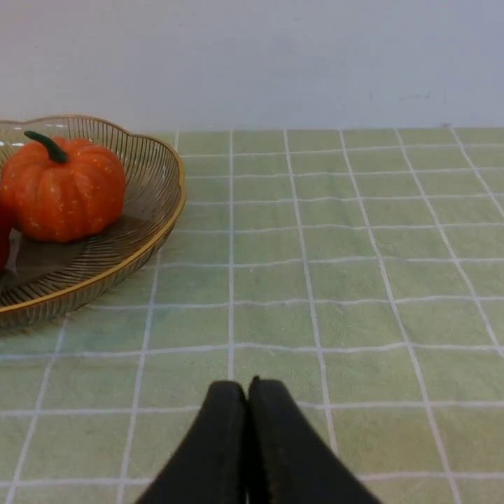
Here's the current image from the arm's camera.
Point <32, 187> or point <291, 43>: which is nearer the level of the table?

Point <32, 187>

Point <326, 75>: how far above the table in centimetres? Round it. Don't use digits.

Five centimetres

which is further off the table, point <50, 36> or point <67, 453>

Point <50, 36>

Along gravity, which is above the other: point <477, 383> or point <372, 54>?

Point <372, 54>

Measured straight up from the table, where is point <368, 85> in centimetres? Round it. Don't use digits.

Four centimetres

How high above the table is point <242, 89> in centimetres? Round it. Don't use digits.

Four centimetres

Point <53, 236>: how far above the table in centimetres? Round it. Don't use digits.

Two centimetres

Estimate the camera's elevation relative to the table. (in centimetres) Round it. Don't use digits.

Twenty-three centimetres

